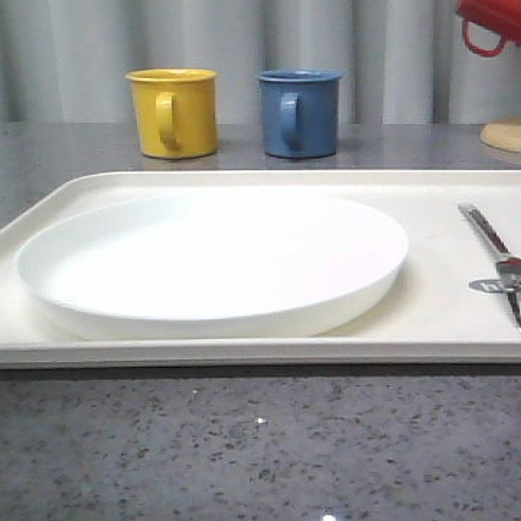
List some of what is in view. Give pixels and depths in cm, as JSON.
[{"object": "white round plate", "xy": [81, 269], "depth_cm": 36.4}, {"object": "yellow enamel mug", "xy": [175, 106], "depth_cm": 58.9}, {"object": "red enamel mug", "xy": [510, 0], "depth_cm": 60.8}, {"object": "blue enamel mug", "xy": [299, 104], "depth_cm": 59.3}]
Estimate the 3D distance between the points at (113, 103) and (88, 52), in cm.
5.5
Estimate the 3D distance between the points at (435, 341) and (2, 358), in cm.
16.2
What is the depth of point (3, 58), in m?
0.799
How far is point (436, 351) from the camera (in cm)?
26.6
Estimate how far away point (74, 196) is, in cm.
47.7
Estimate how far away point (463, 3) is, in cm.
62.0
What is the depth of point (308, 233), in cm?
41.9
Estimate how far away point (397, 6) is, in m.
0.728
